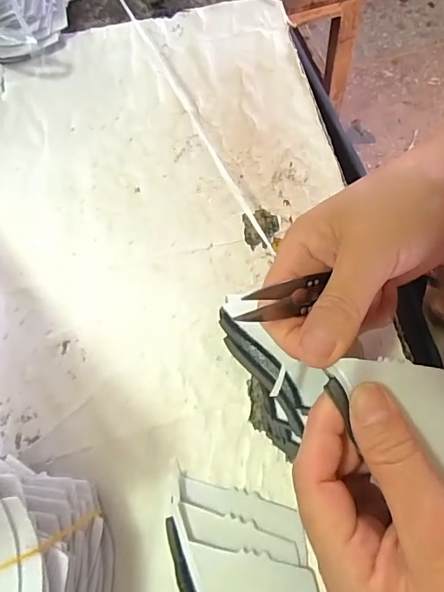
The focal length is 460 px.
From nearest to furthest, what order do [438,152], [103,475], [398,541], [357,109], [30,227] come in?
1. [398,541]
2. [438,152]
3. [103,475]
4. [30,227]
5. [357,109]

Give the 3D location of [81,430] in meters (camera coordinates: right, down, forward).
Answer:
(-0.082, 0.078, 0.297)

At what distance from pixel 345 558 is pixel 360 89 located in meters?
1.302

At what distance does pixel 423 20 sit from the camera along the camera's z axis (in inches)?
50.31

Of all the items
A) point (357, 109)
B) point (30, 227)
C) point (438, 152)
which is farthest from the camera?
point (357, 109)

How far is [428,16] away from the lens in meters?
1.277

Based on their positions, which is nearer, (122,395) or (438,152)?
(438,152)

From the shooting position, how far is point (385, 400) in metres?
0.196

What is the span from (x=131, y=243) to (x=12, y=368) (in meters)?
0.106

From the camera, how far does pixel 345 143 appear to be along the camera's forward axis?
1.468ft

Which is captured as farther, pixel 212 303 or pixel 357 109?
pixel 357 109

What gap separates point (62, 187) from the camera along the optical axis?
0.346 meters

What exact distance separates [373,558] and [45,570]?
13.7 centimetres

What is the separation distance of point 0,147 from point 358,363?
12.35 inches

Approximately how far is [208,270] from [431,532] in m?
0.197

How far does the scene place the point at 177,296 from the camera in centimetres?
31.4

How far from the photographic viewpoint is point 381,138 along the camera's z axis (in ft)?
3.842

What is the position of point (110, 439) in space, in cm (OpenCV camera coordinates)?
(-6.4, 8.2, 29.3)

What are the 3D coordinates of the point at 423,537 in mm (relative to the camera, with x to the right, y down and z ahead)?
(73, 86, 171)

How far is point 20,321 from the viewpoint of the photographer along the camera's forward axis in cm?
31.9

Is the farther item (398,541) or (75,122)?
(75,122)

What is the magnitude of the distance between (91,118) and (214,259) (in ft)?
0.513

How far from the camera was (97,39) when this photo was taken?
38.6cm
